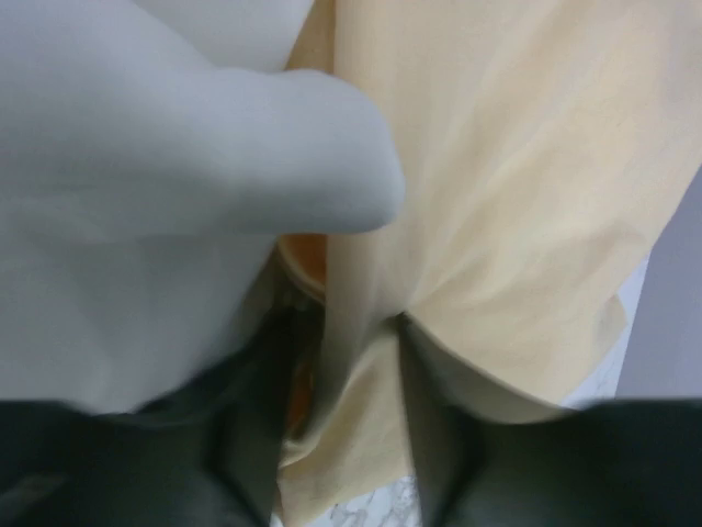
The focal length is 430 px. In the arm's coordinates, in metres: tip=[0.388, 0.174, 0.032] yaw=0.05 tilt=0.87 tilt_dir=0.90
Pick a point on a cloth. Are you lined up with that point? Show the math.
Cloth: at (544, 118)
Where the gripper would land if it went straight down: (343, 324)
Error right in the image ≈ 0.066 m
Error up in the image ≈ 0.069 m
Image right, in the arm's axes = (cos(yaw), sin(yaw)) = (cos(0.05), sin(0.05)) = (0.999, 0.050)
Image up, in the arm's axes = (-sin(yaw), cos(yaw)) = (-0.050, 0.999)
Move = error right * image right + error up * image up = 0.066 * (0.999, 0.050) + 0.069 * (-0.050, 0.999) = (0.062, 0.072) m
Goal = tip + move = (0.388, 0.174) + (0.062, 0.072) = (0.450, 0.246) m
Length of the move = sqrt(0.062^2 + 0.072^2) = 0.095 m
Lined up (within 0.02 m)? 0.095 >= 0.02, so no
